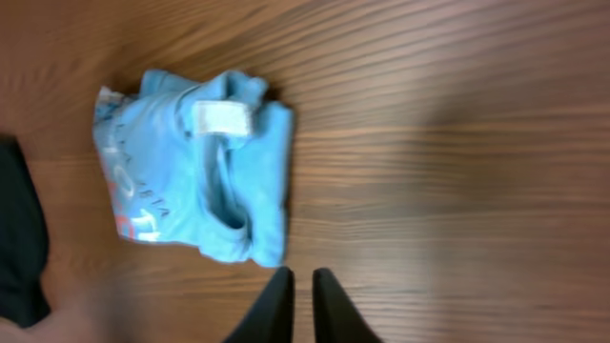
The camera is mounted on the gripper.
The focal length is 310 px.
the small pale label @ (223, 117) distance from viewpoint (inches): 10
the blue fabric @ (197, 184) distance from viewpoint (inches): 12
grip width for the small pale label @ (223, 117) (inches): 1
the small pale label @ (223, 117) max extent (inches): 2
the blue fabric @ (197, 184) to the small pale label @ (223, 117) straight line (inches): 3
